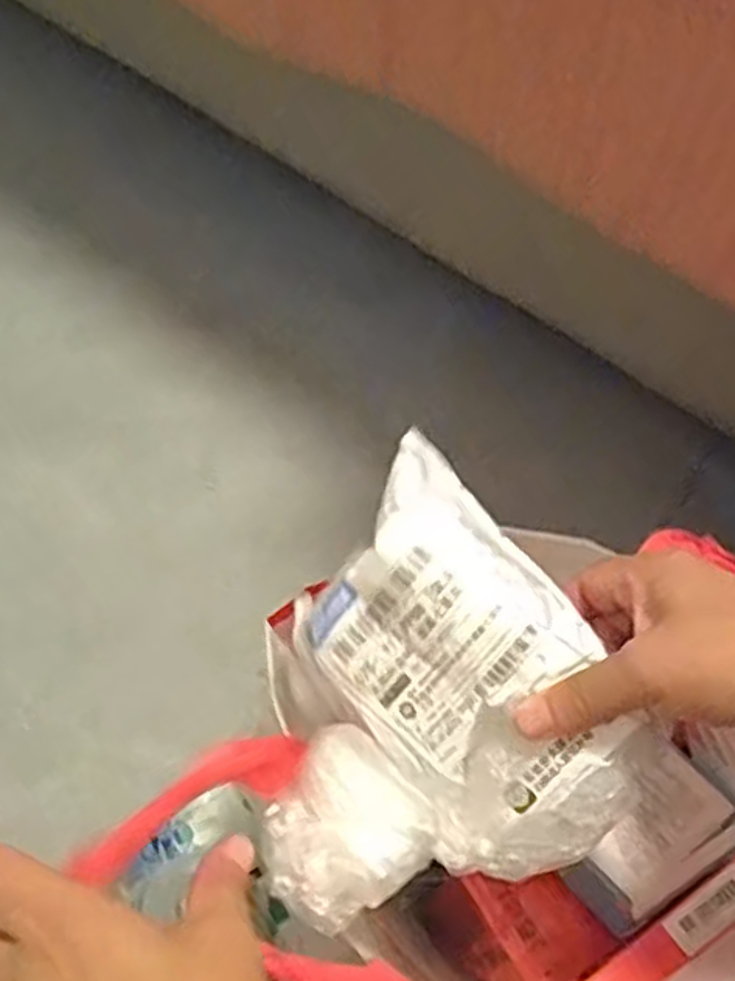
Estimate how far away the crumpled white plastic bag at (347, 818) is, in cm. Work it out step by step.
Endpoints: (274, 896), (401, 773)
Actual span ≈ 6.7 cm
Span in pixels = √((401 - 274)² + (896 - 773)²) = 177 px
Focal length ≈ 970 px
Distance from the camera = focal length × actual span / span in pixels = 970 × 6.7 / 177 = 36.7 cm
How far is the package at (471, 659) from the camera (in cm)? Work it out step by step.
Endpoints: (391, 464), (615, 826)
Actual span ≈ 17.4 cm
Span in pixels = √((615 - 391)² + (826 - 464)²) = 426 px
Distance from the camera = focal length × actual span / span in pixels = 970 × 17.4 / 426 = 39.6 cm
